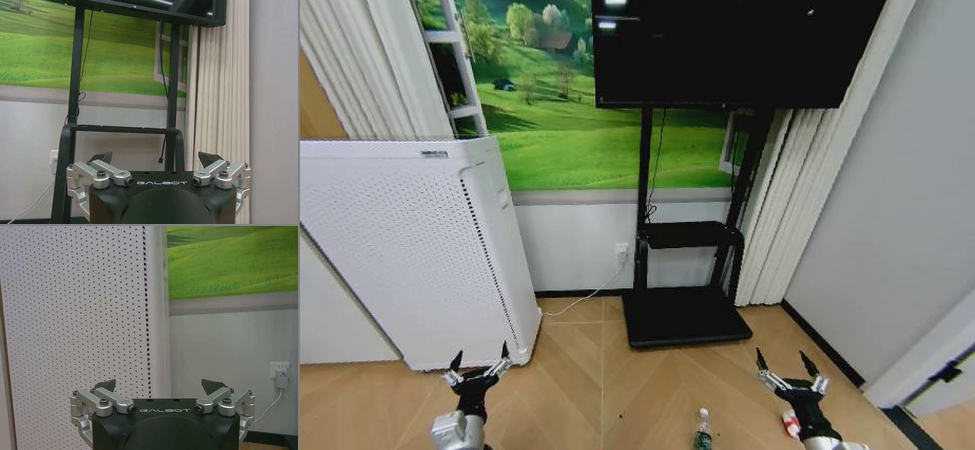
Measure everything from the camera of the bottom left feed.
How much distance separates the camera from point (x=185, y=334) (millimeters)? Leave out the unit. 1001
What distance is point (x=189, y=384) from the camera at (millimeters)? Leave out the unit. 1024
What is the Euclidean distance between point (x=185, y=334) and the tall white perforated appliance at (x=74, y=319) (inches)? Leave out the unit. 24
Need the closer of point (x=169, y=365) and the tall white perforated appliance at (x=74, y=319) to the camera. tall white perforated appliance at (x=74, y=319)
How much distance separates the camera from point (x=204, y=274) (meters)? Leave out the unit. 0.94
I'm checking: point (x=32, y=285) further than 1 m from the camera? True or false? false
